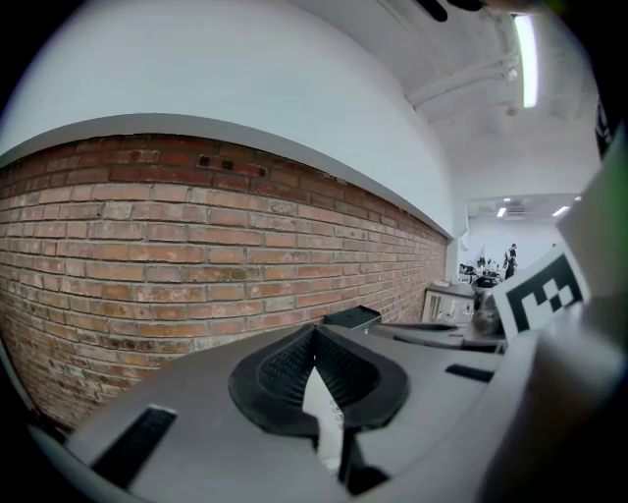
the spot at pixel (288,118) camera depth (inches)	14.2
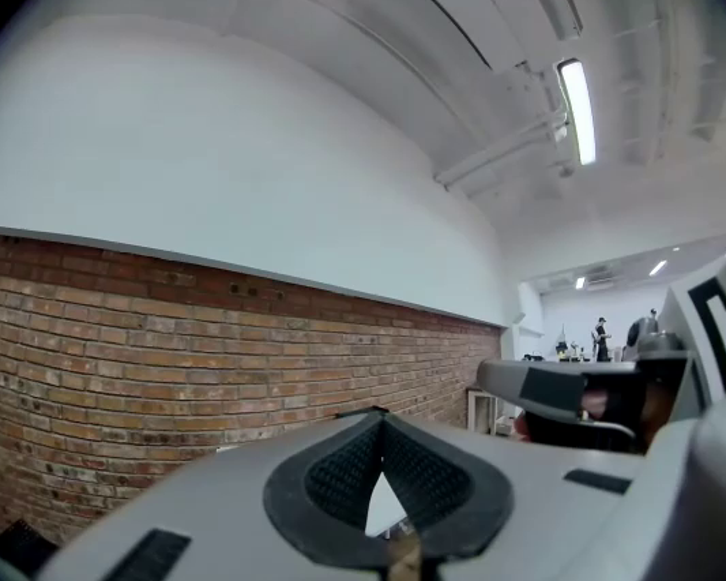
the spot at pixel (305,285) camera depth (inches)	39.0
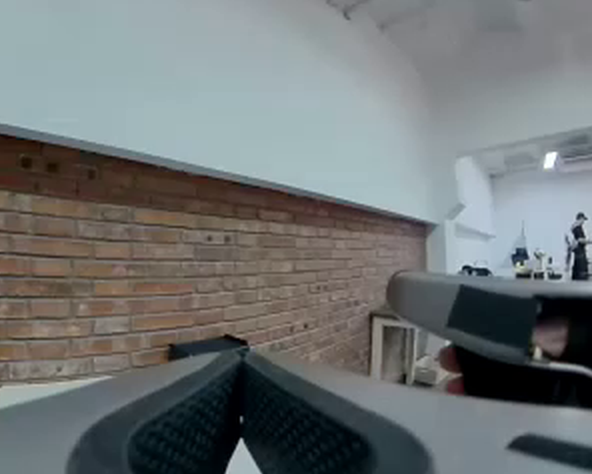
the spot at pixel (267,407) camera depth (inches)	3.7
